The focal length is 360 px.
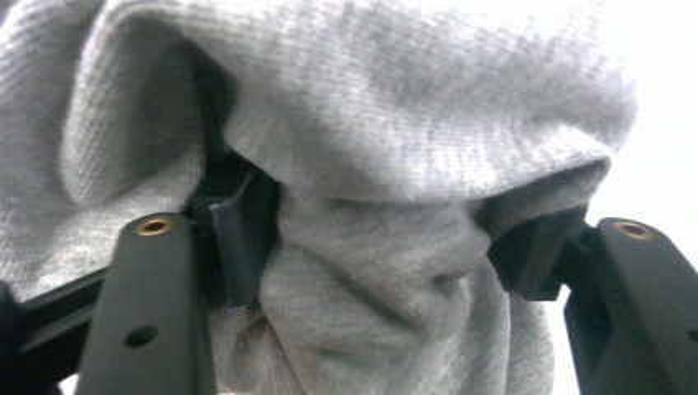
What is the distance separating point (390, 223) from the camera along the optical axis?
73 millimetres

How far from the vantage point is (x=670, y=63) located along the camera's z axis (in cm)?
19.9

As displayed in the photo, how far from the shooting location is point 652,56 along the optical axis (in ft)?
0.651

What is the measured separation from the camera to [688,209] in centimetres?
17.7

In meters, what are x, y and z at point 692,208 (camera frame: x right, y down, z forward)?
(0.171, 0.005, 0.177)

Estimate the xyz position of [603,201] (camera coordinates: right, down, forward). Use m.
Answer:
(0.123, 0.002, 0.172)

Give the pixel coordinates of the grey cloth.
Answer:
(379,155)

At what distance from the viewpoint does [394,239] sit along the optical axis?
73 mm

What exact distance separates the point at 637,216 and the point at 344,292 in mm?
169

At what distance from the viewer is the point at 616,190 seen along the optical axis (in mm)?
174

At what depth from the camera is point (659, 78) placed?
7.68 inches

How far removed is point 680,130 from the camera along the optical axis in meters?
0.188
